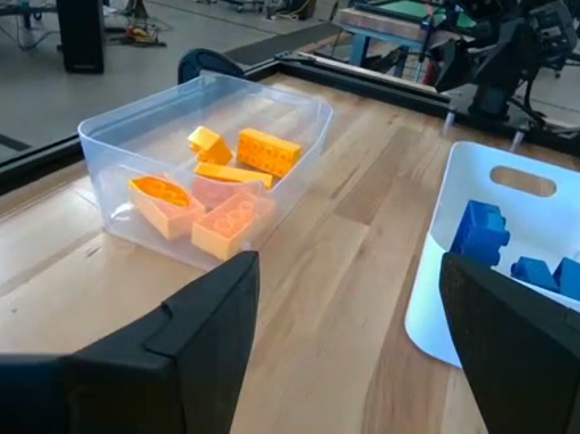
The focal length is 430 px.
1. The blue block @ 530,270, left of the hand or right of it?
right
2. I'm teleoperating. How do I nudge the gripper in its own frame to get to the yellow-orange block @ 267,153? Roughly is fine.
6 cm left; 5 cm down; 32 cm forward
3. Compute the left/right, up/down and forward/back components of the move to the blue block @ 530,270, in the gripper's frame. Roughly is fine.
14 cm right; 10 cm down; 18 cm forward
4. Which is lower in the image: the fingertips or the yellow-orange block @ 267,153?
the fingertips
